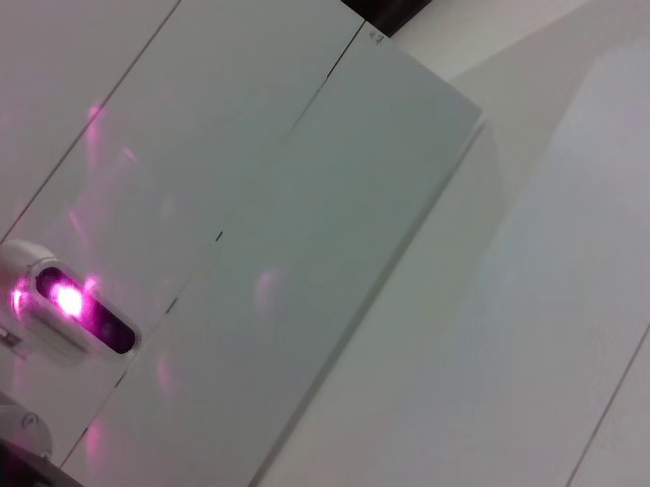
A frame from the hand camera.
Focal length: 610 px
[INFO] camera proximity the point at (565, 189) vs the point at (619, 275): the point at (619, 275)
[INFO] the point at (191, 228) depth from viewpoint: 52.5in
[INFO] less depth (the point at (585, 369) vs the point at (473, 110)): the point at (585, 369)
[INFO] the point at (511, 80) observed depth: 57.5in
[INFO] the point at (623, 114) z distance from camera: 36.8in
